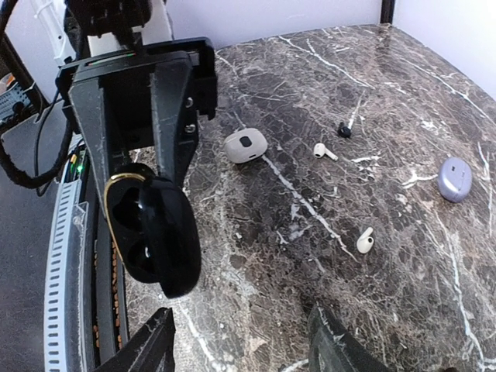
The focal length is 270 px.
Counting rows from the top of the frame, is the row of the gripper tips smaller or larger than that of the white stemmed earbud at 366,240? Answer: Larger
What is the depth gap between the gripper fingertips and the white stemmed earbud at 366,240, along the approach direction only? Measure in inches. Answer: 5.0
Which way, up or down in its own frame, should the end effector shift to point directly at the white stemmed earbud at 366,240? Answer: down
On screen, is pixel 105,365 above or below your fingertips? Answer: Below
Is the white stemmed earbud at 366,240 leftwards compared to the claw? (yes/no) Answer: No
